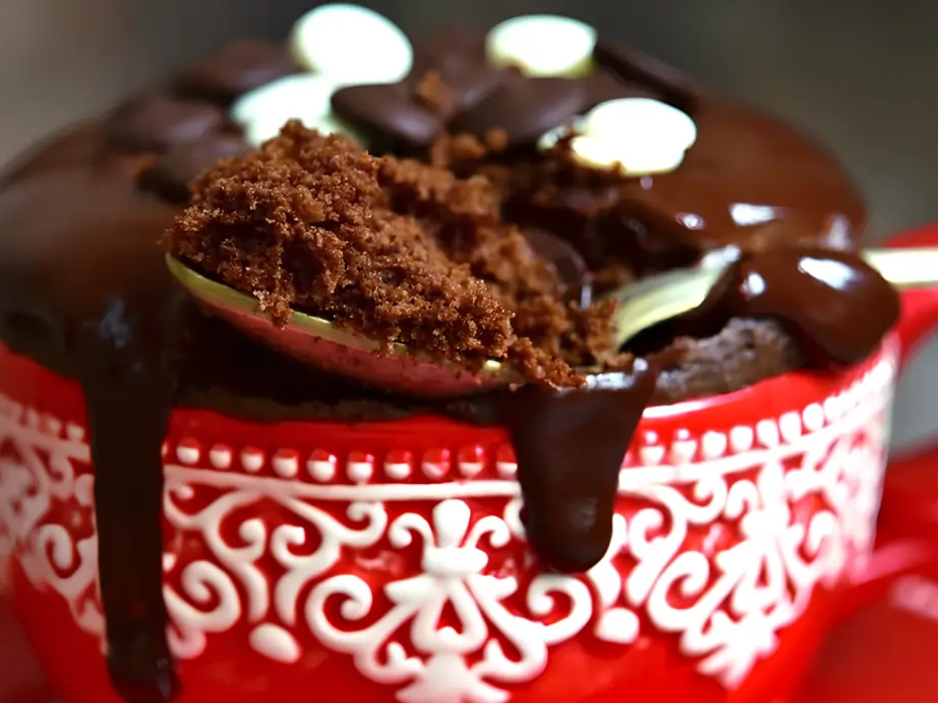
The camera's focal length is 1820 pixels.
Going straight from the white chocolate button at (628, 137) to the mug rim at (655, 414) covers 3.3 cm.
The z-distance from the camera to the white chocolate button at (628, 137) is 19.2 cm.
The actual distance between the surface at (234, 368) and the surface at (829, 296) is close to 6.0 cm.
